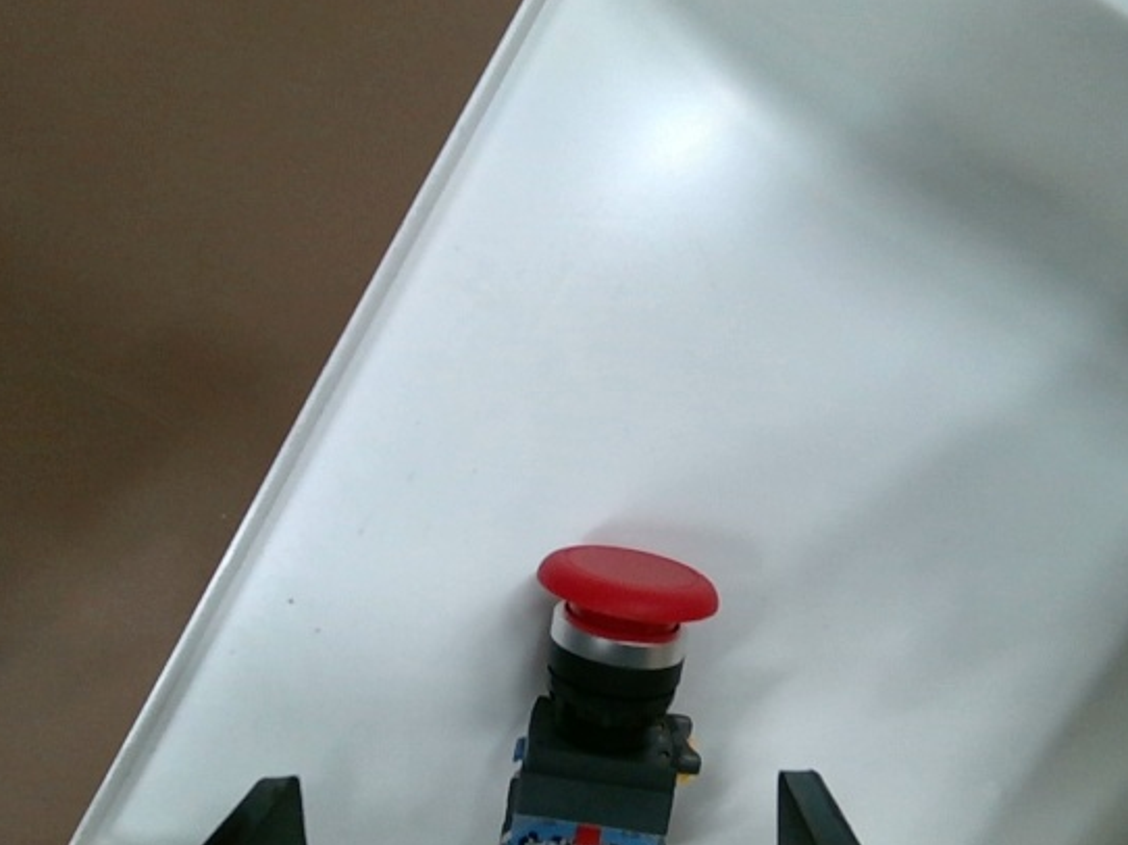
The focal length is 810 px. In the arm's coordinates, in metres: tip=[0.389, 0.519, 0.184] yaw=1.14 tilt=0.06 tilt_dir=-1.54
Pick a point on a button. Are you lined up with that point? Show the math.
Button: pixel (608, 731)
Going straight down, the gripper lands at: (542, 780)
Gap right in the image ≈ 0.014 m
Gap up in the image ≈ 0.008 m
Image right, in the arm's axes = (cos(yaw), sin(yaw)) = (cos(1.14), sin(1.14)) = (0.418, 0.909)
Image up, in the arm's axes = (-sin(yaw), cos(yaw)) = (-0.909, 0.418)
Move = gap right × image right + gap up × image up = 0.014 × (0.418, 0.909) + 0.008 × (-0.909, 0.418) = (-0.001, 0.016) m
Target = tip + move = (0.389, 0.519) + (-0.001, 0.016) = (0.388, 0.535) m
Length of the move = √((-0.001)² + 0.016²) = 0.016 m
Lined up (within 0.02 m)? 0.016 < 0.02, so yes
